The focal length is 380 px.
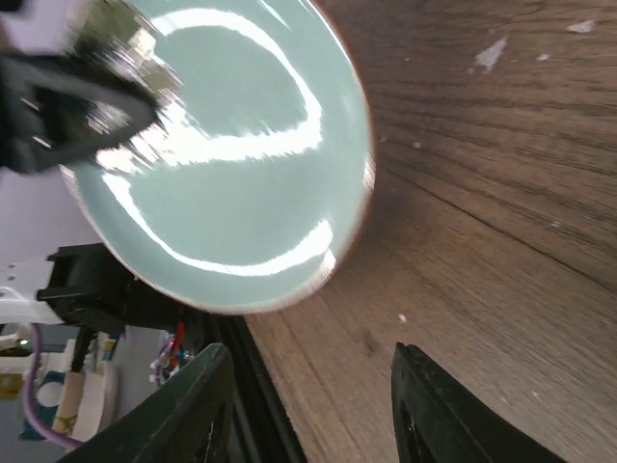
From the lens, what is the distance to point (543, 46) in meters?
0.17

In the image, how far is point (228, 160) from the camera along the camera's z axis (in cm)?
22.0

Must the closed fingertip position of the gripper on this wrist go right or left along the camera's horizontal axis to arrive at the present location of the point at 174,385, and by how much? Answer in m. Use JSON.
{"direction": "left", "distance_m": 0.026}

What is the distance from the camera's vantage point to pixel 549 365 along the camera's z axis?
5.47 inches

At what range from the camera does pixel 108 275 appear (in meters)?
0.39

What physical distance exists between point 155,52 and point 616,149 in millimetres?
222

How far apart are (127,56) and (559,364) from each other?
0.25 m

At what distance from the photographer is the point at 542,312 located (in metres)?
0.15

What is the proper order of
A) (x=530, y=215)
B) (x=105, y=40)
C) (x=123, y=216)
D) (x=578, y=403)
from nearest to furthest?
(x=578, y=403), (x=530, y=215), (x=105, y=40), (x=123, y=216)

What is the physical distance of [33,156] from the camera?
0.723ft

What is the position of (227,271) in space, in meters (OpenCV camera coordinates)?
(-0.050, 0.025, 0.238)

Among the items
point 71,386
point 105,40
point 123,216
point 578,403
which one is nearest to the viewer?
point 578,403

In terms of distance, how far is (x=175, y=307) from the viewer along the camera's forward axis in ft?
1.47

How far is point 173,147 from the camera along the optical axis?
0.753 feet

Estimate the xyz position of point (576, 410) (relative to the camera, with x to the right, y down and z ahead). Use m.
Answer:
(0.093, 0.062, 0.129)

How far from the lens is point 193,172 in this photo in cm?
23.2

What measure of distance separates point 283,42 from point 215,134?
0.221 ft

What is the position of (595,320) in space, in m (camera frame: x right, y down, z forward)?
(0.102, 0.031, 0.131)

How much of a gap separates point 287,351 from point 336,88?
0.19m

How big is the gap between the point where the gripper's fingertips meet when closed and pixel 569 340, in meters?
0.10

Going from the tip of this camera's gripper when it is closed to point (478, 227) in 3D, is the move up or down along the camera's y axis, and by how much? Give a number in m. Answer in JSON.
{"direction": "up", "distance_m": 0.036}

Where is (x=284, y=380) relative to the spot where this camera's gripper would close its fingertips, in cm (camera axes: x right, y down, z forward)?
(-1.7, 7.5, 17.9)

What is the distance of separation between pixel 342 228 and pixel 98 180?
0.548ft

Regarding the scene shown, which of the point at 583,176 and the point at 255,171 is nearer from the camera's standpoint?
the point at 583,176

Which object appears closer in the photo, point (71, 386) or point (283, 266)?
point (283, 266)

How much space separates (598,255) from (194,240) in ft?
0.69

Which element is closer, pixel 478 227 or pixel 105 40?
pixel 478 227
